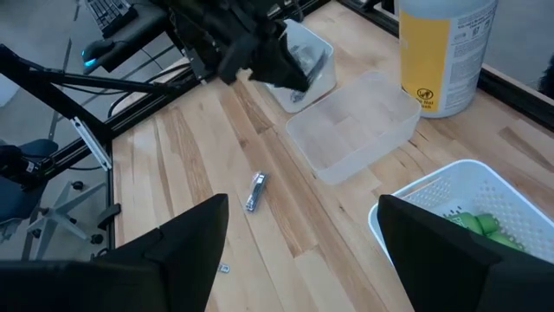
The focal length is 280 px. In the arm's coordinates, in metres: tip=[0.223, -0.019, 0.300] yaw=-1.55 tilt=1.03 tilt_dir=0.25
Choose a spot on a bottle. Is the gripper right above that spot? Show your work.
Bottle: at (445, 25)
Where the gripper would land: (373, 310)
Offset right in the picture ≈ 0.150 m
Offset up in the picture ≈ 0.266 m
Picture right, in the arm's axes = (cos(yaw), sin(yaw)) = (cos(-1.55), sin(-1.55)) = (0.021, -1.000)
Picture up, in the arm's axes = (-sin(yaw), cos(yaw)) = (1.000, 0.021)
Move = offset right × picture right + offset up × picture up = 0.150 × (0.021, -1.000) + 0.266 × (1.000, 0.021) = (0.269, -0.144) m
New position = tip + move = (0.223, -0.019) + (0.269, -0.144) = (0.492, -0.163) m
Length of the move = √(0.269² + (-0.144)²) = 0.305 m
Lined up (within 0.02 m)? 0.305 ≥ 0.02, so no
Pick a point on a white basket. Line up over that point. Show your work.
White basket: at (464, 187)
Where the gripper would land: (373, 310)
Offset right in the picture ≈ 0.142 m
Offset up in the picture ≈ 0.128 m
Picture right, in the arm's axes = (cos(yaw), sin(yaw)) = (cos(-1.55), sin(-1.55)) = (0.021, -1.000)
Picture up, in the arm's axes = (-sin(yaw), cos(yaw)) = (1.000, 0.021)
Move = offset right × picture right + offset up × picture up = 0.142 × (0.021, -1.000) + 0.128 × (1.000, 0.021) = (0.131, -0.139) m
New position = tip + move = (0.223, -0.019) + (0.131, -0.139) = (0.354, -0.158) m
Length of the move = √(0.131² + (-0.139)²) = 0.191 m
Lined up to begin with (within 0.02 m)? 0.191 ≥ 0.02, so no
